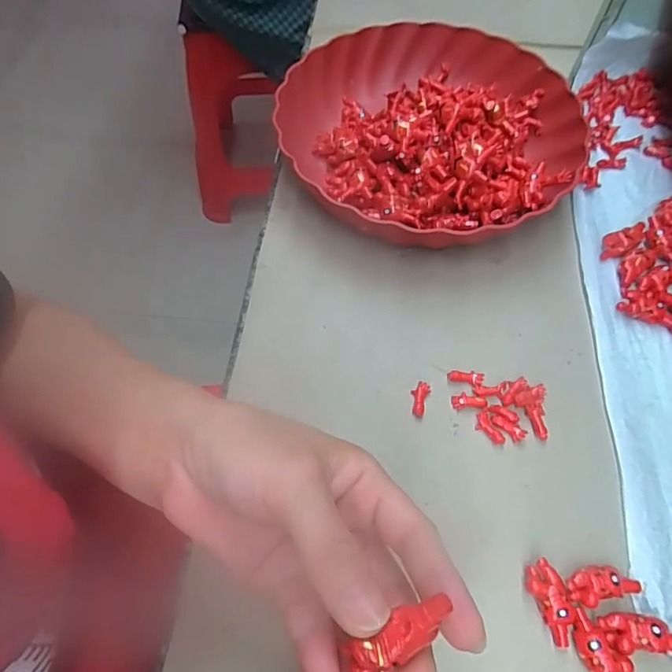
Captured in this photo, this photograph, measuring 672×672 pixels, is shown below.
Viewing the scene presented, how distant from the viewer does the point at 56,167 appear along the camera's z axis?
1.643 meters

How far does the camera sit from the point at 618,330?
33.6cm

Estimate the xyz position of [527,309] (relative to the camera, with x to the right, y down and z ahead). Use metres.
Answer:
(0.140, -0.019, 0.355)

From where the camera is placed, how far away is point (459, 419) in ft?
1.037

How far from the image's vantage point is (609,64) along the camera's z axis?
1.414 ft

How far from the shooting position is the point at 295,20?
813 mm

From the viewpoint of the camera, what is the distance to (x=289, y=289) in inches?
14.36

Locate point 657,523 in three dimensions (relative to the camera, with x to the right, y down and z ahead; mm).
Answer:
(185, 108, 279)

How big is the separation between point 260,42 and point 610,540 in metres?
0.937

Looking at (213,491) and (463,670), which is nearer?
(213,491)

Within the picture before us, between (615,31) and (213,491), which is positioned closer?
(213,491)

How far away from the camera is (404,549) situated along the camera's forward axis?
0.600ft

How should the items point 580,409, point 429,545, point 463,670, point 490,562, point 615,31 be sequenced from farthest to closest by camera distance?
point 615,31 > point 580,409 > point 490,562 > point 463,670 > point 429,545

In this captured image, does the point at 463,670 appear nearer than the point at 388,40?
Yes

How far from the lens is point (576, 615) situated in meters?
0.256

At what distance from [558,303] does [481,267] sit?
6.2 centimetres

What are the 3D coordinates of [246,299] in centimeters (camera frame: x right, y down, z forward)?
(-6.7, -2.7, 36.2)

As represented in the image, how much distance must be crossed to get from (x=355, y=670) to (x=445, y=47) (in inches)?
18.91

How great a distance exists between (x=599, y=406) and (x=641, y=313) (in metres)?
0.071

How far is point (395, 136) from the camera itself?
1.177 feet

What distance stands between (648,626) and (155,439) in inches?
10.40

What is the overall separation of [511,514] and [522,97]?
0.348 m

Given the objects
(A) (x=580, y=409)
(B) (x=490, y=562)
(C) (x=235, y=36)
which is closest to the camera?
(B) (x=490, y=562)
